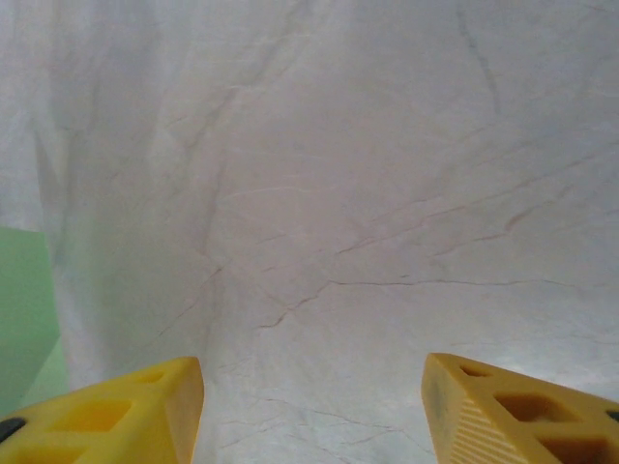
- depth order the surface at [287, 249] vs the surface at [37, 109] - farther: The surface at [37, 109]
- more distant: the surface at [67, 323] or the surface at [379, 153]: The surface at [67, 323]
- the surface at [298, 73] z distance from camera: 19 cm
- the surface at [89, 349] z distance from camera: 37 cm
